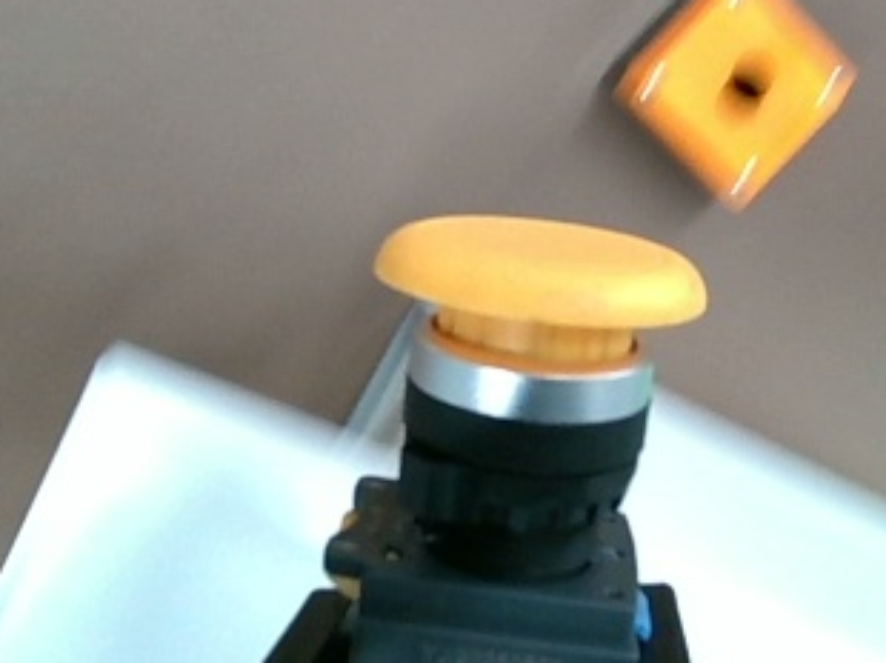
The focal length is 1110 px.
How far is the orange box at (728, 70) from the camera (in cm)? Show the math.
Real size ≈ 8.6 cm
Edge pixels: (673, 15), (803, 144)
Size in pixels = sqrt((803 - 673)^2 + (144 - 15)^2) = 183 px
Depth = focal length * real size / size in pixels = 1110 * 8.6 / 183 = 52.2 cm
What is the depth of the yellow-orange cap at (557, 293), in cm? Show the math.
Real size ≈ 3.9 cm
Edge pixels: (374, 267), (700, 314)
Size in pixels = sqrt((700 - 374)^2 + (314 - 267)^2) = 329 px
Depth = focal length * real size / size in pixels = 1110 * 3.9 / 329 = 13.2 cm
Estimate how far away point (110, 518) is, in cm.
32.8
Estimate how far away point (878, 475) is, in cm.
65.0
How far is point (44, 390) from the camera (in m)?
0.538
